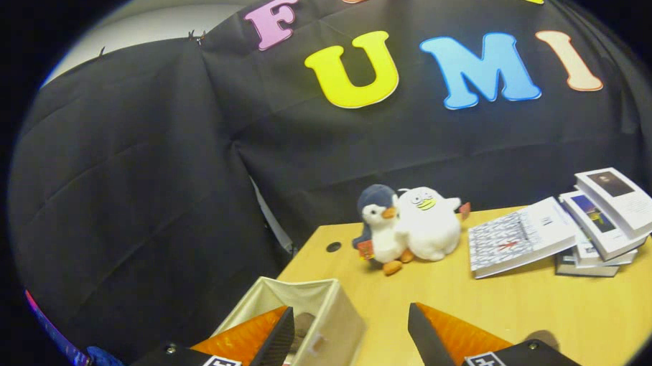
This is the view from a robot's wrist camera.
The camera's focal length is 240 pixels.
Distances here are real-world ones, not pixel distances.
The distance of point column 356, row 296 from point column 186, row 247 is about 752 mm.
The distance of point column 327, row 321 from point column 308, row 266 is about 476 mm.
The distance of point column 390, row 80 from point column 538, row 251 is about 737 mm.
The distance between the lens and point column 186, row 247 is 842 mm.
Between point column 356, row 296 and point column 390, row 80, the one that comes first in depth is point column 356, row 296.
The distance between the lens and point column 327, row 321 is 293 mm.
